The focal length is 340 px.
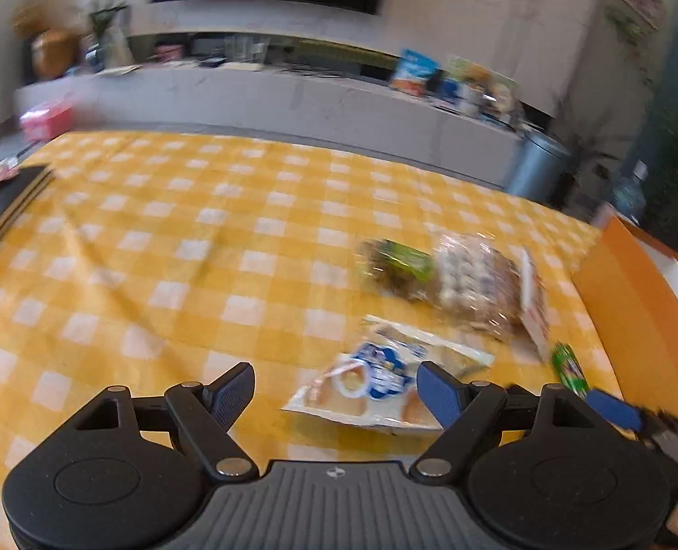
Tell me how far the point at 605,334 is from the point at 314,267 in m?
0.345

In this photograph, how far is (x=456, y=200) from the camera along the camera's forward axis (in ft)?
1.540

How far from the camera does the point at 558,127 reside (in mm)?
1650

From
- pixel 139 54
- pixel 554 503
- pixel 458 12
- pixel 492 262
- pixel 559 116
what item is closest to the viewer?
pixel 554 503

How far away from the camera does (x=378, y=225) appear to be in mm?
374

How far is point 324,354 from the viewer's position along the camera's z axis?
0.780ft

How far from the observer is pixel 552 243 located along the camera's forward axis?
0.456m

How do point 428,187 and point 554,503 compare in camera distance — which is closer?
point 554,503

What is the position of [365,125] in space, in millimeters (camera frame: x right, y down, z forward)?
(125, -717, 1530)

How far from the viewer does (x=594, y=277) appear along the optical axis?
0.348m

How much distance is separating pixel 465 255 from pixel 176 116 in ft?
5.603

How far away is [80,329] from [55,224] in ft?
0.541

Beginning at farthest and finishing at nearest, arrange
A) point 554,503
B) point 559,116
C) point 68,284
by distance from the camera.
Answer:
point 559,116 → point 68,284 → point 554,503

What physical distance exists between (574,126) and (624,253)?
6.473 feet

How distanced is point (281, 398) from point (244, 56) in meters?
1.796

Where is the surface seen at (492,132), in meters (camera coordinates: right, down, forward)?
(0.773, -0.725, 1.496)

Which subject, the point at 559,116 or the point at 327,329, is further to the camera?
the point at 559,116

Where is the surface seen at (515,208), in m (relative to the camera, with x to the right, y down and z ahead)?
(0.294, -0.114, 0.513)

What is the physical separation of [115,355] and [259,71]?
1.562m

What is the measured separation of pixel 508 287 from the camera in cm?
29.3

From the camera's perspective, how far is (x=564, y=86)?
147.2 cm

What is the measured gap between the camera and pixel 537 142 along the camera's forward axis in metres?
1.364
